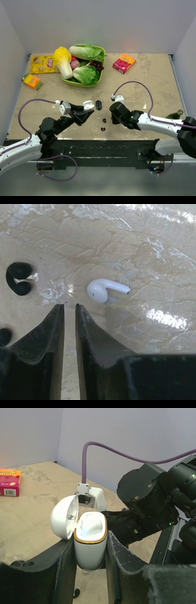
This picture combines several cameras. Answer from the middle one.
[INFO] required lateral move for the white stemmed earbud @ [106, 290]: right
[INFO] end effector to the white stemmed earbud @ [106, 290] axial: 31 mm
